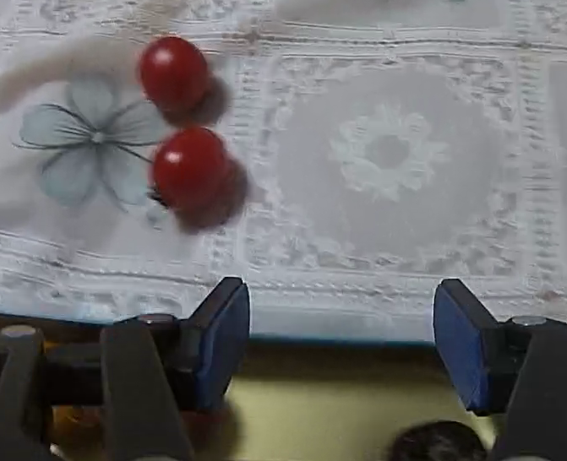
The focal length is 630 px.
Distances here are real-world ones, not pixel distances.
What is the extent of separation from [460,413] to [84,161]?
0.196 metres

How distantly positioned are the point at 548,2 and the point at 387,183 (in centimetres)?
14.1

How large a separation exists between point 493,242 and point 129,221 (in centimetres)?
15.7

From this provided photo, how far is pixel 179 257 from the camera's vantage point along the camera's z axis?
10.42 inches

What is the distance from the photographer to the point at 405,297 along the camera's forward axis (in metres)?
0.247

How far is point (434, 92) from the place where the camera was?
0.281 metres

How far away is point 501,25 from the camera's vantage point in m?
0.293

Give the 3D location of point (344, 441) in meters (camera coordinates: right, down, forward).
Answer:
(0.022, 0.081, 0.232)

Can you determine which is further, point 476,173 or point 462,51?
point 462,51

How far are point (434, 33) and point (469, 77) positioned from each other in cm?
3.1

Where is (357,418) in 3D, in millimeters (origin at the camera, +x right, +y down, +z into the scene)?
(27, 73, 235)

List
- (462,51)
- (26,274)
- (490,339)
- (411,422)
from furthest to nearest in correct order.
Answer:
(462,51) → (26,274) → (411,422) → (490,339)

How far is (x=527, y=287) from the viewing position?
244 millimetres

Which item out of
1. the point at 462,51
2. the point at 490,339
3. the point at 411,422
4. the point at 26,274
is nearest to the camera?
the point at 490,339

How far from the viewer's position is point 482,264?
25.0 centimetres

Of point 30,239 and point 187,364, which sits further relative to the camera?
point 30,239

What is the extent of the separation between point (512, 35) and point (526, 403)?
263mm

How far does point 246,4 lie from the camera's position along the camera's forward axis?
305 mm

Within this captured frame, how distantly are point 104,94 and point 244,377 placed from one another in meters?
0.150

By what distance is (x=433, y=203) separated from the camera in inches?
10.30

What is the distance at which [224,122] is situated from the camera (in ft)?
0.950

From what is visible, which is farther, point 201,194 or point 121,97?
point 121,97

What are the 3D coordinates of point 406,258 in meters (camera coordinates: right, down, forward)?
(0.050, 0.012, 0.253)
